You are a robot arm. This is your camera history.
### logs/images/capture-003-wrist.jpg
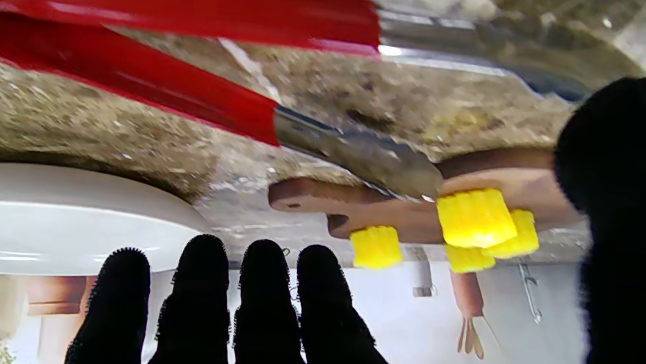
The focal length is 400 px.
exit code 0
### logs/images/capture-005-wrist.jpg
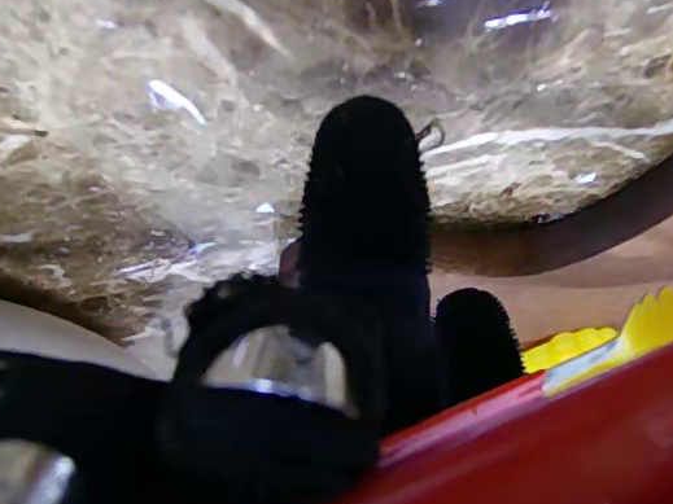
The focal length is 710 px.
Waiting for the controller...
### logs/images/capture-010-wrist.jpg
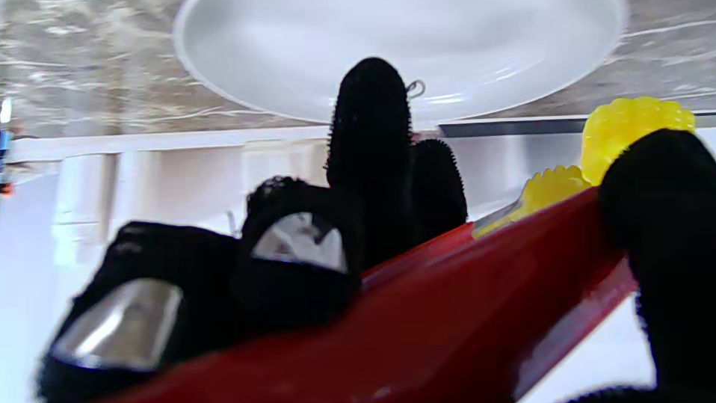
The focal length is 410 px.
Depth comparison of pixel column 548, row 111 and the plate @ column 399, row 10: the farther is pixel column 548, row 111.
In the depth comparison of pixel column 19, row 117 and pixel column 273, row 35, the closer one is pixel column 273, row 35.
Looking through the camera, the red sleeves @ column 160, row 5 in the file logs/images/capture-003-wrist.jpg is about 4.0 in away.
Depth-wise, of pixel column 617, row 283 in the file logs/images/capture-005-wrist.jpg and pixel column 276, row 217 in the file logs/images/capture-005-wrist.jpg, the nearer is pixel column 276, row 217 in the file logs/images/capture-005-wrist.jpg.
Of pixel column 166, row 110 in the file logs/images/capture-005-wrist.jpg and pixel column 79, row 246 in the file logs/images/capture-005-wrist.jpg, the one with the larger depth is pixel column 79, row 246 in the file logs/images/capture-005-wrist.jpg.
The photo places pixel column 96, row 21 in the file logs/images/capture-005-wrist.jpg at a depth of 4.6 in.
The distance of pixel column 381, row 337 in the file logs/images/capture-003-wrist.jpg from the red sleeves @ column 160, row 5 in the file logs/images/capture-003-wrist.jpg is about 30.4 in.
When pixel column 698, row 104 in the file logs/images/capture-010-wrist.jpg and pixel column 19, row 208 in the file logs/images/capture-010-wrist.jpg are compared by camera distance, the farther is pixel column 19, row 208 in the file logs/images/capture-010-wrist.jpg.
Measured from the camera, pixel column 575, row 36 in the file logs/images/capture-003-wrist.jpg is 6.3 in away.
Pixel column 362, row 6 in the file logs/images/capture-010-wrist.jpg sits 9.1 in from the camera.
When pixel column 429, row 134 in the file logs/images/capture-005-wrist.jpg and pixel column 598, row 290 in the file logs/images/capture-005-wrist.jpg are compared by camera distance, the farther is pixel column 598, row 290 in the file logs/images/capture-005-wrist.jpg.
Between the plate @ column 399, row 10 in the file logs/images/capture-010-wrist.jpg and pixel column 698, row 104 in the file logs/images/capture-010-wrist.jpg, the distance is 14.7 in.
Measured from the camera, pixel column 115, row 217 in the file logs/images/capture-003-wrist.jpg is 11.9 in away.
